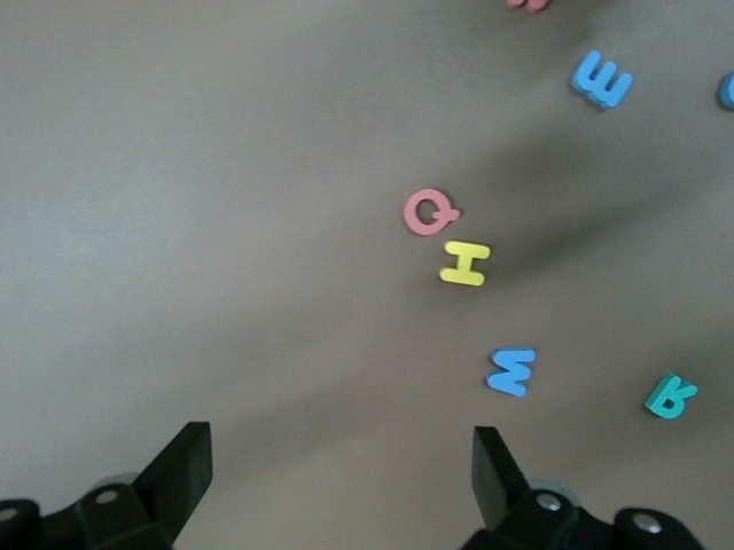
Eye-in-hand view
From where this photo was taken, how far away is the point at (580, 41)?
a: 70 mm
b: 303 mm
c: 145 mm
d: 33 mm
b
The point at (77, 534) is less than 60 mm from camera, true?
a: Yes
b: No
b
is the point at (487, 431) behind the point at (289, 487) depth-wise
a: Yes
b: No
b
